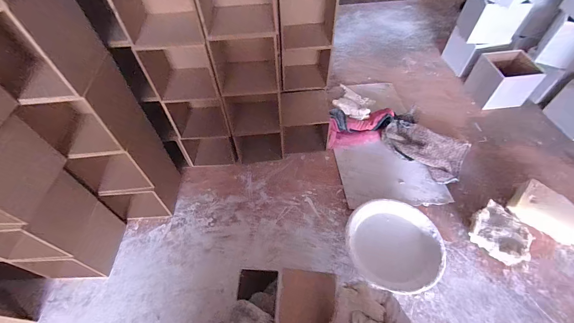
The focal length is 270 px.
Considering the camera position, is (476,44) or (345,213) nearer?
(345,213)

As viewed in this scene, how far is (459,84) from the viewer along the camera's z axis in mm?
842

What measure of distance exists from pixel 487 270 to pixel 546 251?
12.9 centimetres

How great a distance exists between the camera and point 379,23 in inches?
41.38

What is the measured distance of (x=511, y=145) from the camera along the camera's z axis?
0.713 metres

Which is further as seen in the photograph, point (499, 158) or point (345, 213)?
point (499, 158)

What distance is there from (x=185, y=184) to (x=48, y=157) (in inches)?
11.65

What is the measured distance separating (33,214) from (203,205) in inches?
11.56

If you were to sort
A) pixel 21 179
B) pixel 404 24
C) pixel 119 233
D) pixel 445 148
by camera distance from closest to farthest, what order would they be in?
pixel 21 179
pixel 119 233
pixel 445 148
pixel 404 24

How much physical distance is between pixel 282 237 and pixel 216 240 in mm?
138

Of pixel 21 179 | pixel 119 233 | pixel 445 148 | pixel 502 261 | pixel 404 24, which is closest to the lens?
pixel 21 179

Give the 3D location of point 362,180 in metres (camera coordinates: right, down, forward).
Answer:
(0.175, 0.045, 0.640)

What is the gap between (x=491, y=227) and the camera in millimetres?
536

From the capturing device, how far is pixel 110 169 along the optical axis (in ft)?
1.744

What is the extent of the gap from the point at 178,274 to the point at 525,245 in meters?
0.665

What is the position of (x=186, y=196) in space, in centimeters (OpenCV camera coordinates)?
(-23.4, 8.2, 63.8)

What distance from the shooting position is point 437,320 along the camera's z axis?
18.60 inches

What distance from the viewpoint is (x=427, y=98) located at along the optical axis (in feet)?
2.691

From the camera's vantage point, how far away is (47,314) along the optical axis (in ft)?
1.630

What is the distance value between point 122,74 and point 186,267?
1.218ft

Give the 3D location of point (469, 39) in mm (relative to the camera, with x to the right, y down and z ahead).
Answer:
(521, -349, 784)

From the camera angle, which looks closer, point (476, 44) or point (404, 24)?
point (476, 44)

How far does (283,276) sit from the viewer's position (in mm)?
361
